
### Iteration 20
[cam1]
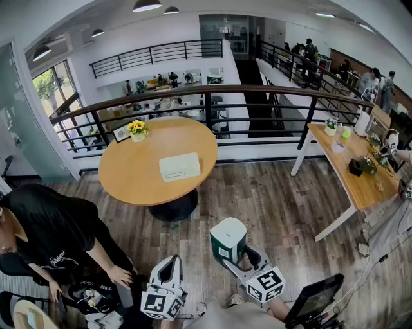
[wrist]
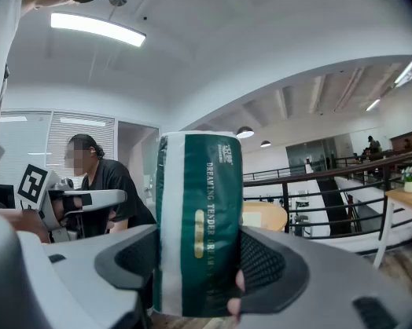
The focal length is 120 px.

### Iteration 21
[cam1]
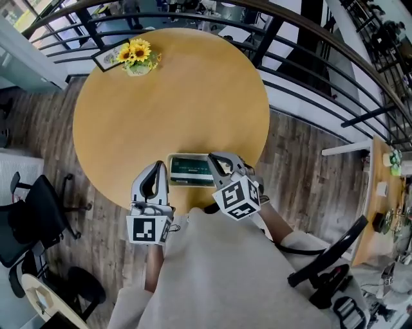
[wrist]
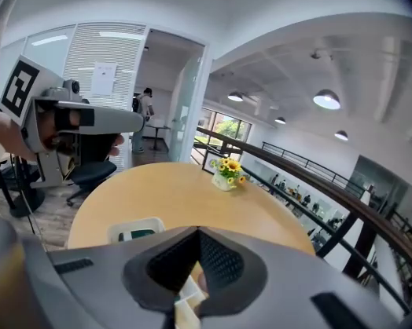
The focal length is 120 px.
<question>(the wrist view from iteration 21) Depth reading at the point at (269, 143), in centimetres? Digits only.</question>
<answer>586</answer>
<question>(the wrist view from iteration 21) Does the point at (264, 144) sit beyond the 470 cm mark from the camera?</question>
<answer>Yes.</answer>
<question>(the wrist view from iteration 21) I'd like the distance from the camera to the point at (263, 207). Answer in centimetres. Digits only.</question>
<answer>56</answer>
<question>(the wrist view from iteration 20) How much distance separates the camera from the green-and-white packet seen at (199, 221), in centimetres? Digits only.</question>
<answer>8</answer>
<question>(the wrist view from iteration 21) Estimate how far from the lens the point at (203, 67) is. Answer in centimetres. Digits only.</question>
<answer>142</answer>
